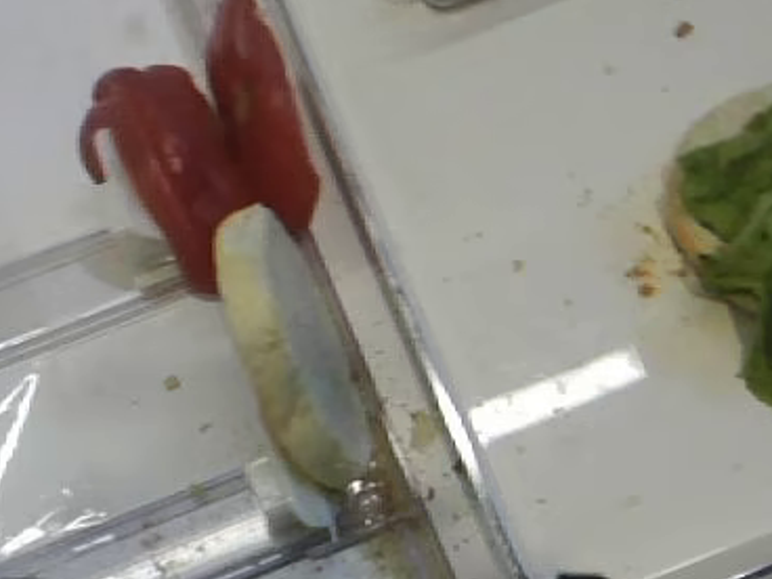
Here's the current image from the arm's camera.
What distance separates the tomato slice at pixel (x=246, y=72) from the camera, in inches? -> roughly 12.7in
